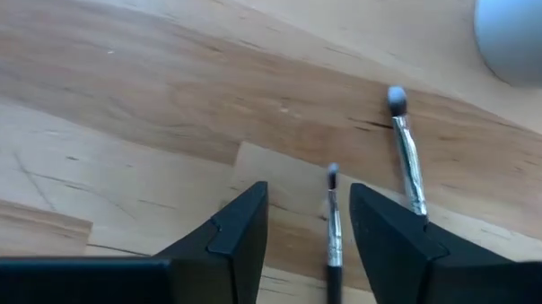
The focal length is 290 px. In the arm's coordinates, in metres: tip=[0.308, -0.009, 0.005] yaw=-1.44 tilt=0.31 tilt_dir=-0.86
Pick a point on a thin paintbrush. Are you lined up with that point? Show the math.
Thin paintbrush: at (332, 216)
Where the gripper would land: (306, 193)
Offset right in the image ≈ 0.012 m
Offset up in the image ≈ -0.011 m
Image right, in the arm's axes = (cos(yaw), sin(yaw)) = (cos(-1.44), sin(-1.44)) = (0.130, -0.991)
Image up, in the arm's axes = (-sin(yaw), cos(yaw)) = (0.991, 0.130)
Move = offset right * image right + offset up * image up = 0.012 * (0.130, -0.991) + (-0.011) * (0.991, 0.130) = (-0.009, -0.013) m
Goal = tip + move = (0.308, -0.009) + (-0.009, -0.013) = (0.299, -0.022) m
Length of the move = sqrt((-0.009)^2 + (-0.013)^2) = 0.016 m
Lined up (within 0.02 m)? 0.016 < 0.02, so yes
